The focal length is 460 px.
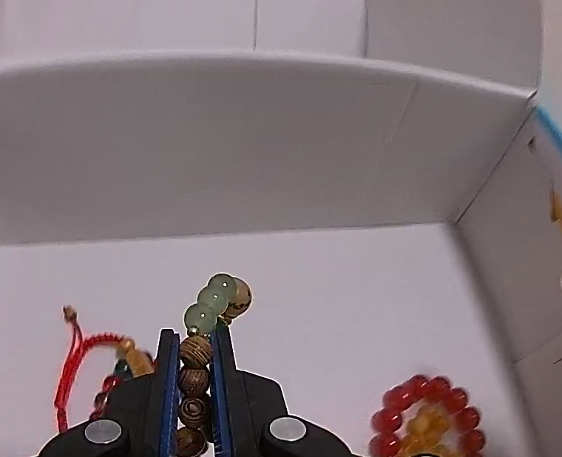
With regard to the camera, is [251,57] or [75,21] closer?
[251,57]

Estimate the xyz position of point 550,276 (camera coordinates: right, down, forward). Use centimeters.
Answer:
(16.5, 2.7, 23.9)

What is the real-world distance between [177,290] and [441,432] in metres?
0.168

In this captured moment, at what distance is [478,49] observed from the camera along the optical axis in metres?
0.287

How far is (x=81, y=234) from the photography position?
0.240 metres

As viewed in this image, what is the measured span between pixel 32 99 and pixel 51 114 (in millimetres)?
12

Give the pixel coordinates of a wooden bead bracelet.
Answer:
(196,403)

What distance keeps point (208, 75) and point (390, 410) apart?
18.6 cm

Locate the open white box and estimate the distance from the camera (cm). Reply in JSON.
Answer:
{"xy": [196, 166], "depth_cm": 22.3}

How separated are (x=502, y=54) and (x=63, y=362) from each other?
32.4 centimetres

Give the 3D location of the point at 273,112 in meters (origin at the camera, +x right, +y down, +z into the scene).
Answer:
(-0.002, -0.054, 0.209)

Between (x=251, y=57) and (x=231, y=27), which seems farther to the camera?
(x=231, y=27)

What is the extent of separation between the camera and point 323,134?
0.229m

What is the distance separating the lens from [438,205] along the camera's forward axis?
0.304 meters

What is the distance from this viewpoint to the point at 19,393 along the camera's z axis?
18.6 centimetres

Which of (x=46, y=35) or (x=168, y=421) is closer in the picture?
(x=168, y=421)

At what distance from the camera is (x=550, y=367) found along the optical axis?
0.769ft

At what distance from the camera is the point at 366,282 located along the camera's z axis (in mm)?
277

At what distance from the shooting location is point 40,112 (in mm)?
170
